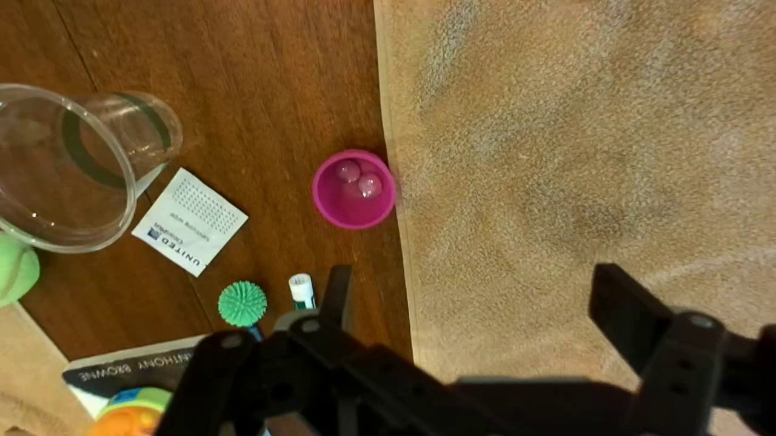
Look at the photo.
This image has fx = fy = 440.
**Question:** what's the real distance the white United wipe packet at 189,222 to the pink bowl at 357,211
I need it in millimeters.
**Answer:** 143 millimeters

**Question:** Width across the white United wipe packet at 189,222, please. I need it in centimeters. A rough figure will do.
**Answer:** 6 centimeters

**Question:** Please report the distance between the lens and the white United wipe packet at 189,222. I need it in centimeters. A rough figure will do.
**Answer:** 37 centimeters

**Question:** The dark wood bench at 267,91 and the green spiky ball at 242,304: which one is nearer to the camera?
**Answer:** the dark wood bench

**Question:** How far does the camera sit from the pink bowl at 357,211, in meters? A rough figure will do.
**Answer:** 0.35 meters

